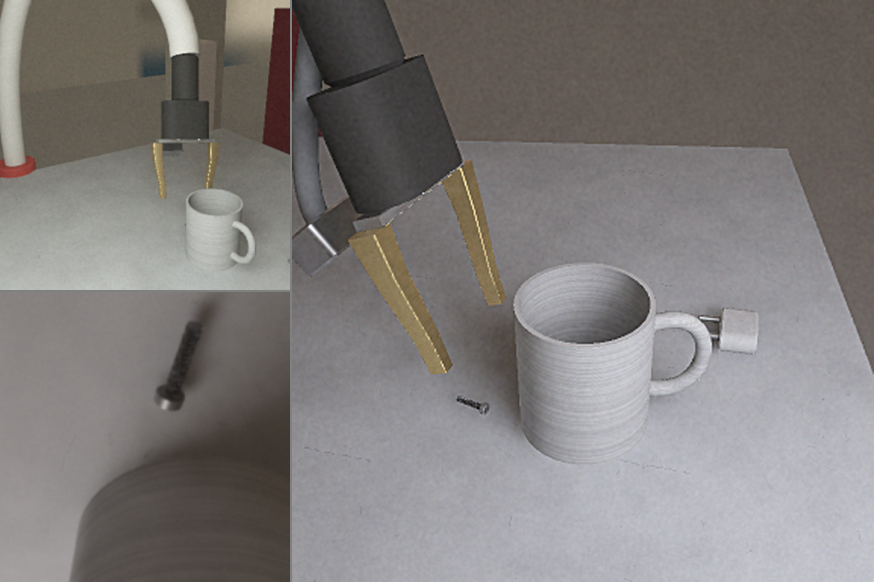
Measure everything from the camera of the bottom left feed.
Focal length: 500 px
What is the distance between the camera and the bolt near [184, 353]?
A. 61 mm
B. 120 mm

B

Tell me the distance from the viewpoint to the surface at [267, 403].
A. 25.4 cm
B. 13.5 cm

B

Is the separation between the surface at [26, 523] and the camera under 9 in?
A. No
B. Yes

B

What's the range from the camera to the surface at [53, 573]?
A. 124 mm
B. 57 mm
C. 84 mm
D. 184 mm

D

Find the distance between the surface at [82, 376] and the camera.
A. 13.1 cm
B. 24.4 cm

A

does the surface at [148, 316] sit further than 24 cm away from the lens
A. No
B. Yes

A

